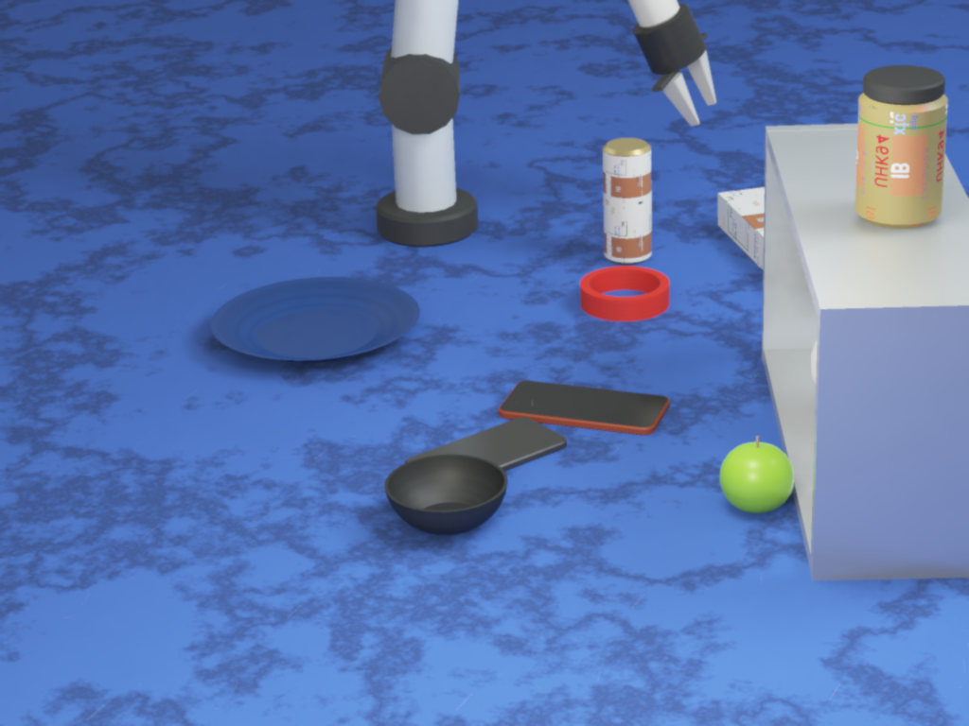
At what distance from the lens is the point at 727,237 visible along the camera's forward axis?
97.94 inches

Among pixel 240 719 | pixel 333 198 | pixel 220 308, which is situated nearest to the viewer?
pixel 240 719

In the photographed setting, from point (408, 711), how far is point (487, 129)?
136.2 cm

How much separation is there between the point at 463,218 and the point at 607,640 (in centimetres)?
88.1

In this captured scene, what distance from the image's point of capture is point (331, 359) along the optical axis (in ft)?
7.24

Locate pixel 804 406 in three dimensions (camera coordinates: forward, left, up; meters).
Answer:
(2.050, -0.302, -0.041)

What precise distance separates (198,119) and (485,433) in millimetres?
1075

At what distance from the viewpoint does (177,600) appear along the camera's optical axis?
70.67 inches

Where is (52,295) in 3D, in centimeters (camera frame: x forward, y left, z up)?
(240.6, 47.8, 7.5)

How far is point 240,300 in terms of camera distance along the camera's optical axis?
2.32 metres

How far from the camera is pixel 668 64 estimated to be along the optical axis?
243.1 centimetres

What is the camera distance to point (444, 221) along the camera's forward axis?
2.48 metres

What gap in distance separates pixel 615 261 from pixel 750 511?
59.9 centimetres

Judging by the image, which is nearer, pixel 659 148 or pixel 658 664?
pixel 658 664

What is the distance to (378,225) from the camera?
2.52 m

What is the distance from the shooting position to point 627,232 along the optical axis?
2403mm

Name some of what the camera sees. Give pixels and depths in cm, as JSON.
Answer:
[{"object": "plate", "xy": [315, 319], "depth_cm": 230.8}]

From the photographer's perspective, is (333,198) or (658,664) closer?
(658,664)
